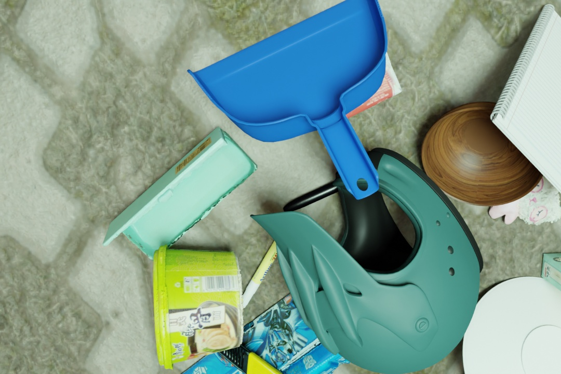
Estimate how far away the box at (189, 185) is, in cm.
57.9
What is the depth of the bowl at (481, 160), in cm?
60.7
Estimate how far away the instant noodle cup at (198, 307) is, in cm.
58.5
